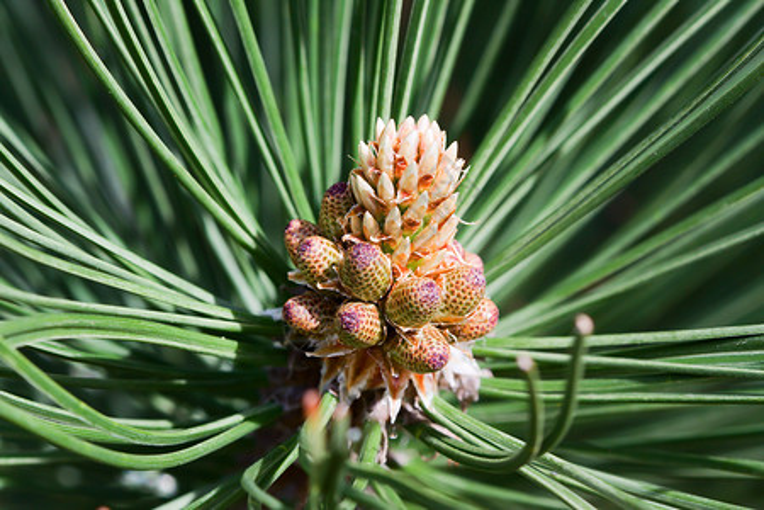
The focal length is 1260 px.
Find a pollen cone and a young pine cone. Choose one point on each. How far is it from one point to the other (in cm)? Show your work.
Pollen cone: pixel (418, 351), depth ≈ 22.1 cm
Young pine cone: pixel (393, 269), depth ≈ 23.1 cm
Difference across the image ≈ 1.5 cm
Depth difference = 23.1 - 22.1 = 1.0 cm
Straight-line distance = sqrt(difference across the image^2 + depth difference^2) = sqrt(1.5^2 + 1.0^2) = 1.8 cm
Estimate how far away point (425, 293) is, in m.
0.217
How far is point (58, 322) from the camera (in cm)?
18.9
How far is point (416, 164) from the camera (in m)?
0.229
